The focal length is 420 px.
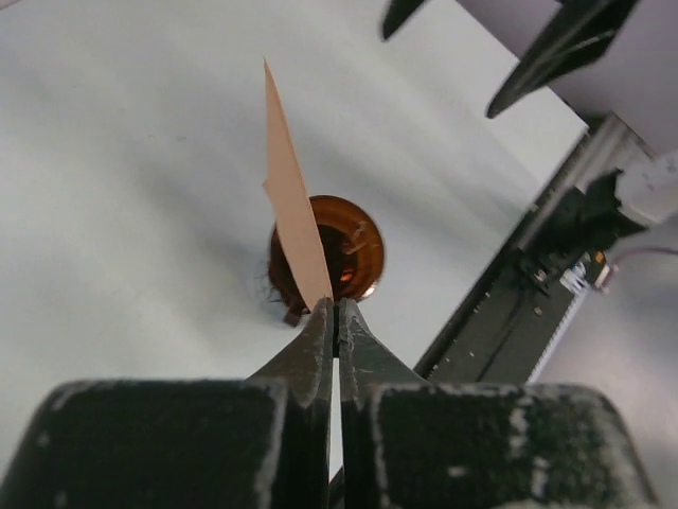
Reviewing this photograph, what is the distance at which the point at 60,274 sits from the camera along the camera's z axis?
1.513 feet

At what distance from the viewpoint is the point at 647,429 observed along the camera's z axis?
607 mm

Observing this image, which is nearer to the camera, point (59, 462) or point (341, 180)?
point (59, 462)

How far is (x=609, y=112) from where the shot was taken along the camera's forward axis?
0.776m

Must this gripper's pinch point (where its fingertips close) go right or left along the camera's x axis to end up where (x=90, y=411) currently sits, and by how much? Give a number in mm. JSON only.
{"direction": "left", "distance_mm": 19}

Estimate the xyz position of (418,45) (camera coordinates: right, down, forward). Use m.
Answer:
(0.129, -0.358, 0.694)

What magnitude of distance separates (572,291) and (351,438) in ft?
2.247

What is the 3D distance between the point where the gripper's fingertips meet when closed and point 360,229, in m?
0.251

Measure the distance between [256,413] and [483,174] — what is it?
68.0cm

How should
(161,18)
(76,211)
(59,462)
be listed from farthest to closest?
(161,18) → (76,211) → (59,462)

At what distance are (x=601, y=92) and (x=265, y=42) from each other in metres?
0.615

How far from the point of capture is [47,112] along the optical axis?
504mm

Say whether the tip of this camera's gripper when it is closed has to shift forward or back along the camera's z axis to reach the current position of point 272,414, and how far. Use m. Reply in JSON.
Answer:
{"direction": "back", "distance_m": 0.112}

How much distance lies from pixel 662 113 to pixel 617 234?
350mm

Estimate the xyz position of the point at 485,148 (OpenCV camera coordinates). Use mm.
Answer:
(233, -177, 671)

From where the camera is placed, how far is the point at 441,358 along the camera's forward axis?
551 mm

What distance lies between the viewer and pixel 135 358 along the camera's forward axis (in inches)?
18.04

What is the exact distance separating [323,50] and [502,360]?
0.531 m

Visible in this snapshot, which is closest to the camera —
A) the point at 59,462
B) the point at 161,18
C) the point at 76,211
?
the point at 59,462

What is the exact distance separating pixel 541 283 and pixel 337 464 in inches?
23.98

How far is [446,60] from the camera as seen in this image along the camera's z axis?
70.0 cm

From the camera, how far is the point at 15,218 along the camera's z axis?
464 mm

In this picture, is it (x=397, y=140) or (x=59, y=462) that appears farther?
(x=397, y=140)

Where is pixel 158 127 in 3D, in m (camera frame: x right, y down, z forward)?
(-0.240, -0.169, 0.536)

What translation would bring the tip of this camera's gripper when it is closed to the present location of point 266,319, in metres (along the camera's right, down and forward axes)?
(-0.092, 0.058, 0.358)

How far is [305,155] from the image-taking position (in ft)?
1.909

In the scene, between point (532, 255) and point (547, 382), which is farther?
point (532, 255)
